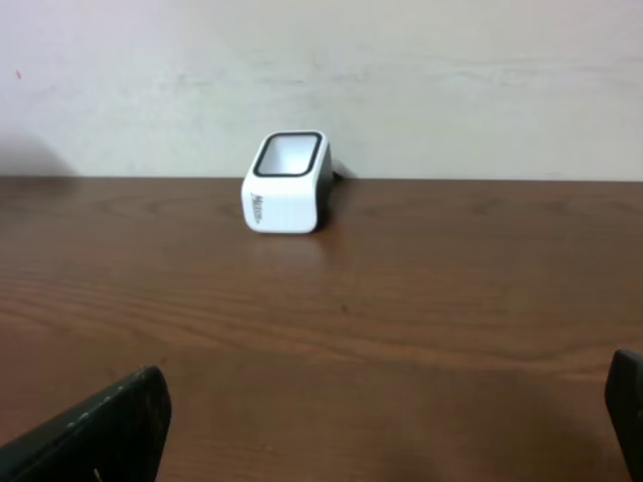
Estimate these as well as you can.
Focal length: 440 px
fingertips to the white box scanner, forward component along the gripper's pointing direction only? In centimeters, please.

~39.4 centimetres

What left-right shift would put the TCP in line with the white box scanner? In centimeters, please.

9.8 centimetres left

